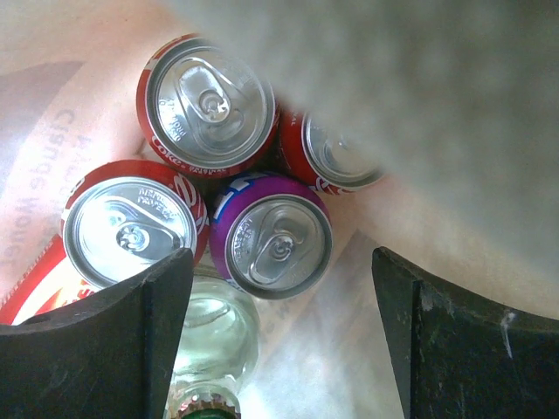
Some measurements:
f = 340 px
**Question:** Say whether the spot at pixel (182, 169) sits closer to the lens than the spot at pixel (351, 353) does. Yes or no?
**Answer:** yes

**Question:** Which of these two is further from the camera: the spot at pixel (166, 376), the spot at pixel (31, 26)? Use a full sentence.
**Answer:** Comparing the spot at pixel (166, 376) with the spot at pixel (31, 26), the object at greater depth is the spot at pixel (31, 26).

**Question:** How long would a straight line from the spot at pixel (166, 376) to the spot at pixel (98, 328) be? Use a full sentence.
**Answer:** The actual distance between the spot at pixel (166, 376) and the spot at pixel (98, 328) is close to 51 mm.

